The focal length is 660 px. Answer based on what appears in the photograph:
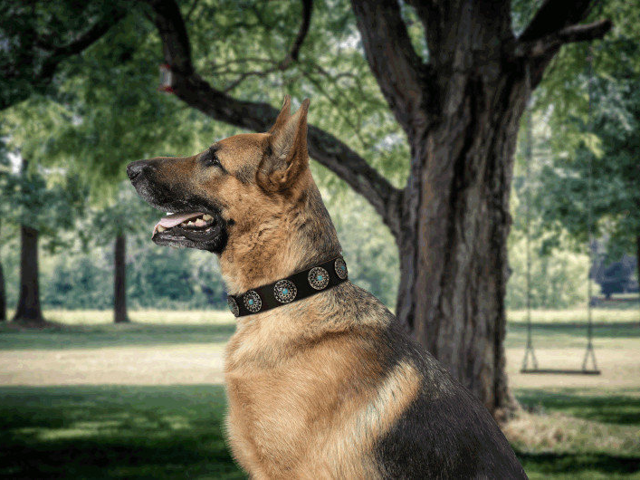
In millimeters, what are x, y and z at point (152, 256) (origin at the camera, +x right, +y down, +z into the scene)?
(-12078, 1209, 47788)

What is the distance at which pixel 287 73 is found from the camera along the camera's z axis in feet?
41.5

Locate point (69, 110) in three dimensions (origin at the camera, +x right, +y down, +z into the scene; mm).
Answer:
(-4742, -2441, 12564)

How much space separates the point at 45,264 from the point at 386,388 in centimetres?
5275

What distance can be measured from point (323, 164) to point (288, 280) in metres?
5.86

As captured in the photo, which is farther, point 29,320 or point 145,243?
point 145,243

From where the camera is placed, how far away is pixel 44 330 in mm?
27785

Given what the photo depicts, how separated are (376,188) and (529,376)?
385 inches

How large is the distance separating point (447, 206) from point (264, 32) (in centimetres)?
635

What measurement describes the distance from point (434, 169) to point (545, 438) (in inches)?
140

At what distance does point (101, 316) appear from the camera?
36.5m

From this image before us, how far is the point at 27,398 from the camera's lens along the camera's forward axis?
40.6 feet

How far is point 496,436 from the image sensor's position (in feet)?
8.61

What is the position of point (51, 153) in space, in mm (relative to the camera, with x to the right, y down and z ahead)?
(-4890, -1573, 12091)

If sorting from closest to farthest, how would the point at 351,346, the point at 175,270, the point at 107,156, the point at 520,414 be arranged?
the point at 351,346
the point at 520,414
the point at 107,156
the point at 175,270

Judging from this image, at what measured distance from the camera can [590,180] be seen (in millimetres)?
9591

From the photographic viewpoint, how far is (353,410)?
264 centimetres

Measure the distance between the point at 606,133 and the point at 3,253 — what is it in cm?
4476

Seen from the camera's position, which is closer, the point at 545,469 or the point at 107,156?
the point at 545,469

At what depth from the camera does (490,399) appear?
25.7ft

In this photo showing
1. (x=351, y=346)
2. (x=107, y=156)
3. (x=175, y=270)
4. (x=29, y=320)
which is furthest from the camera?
(x=175, y=270)

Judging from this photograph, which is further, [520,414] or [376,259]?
[376,259]

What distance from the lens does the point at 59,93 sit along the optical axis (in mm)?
11473
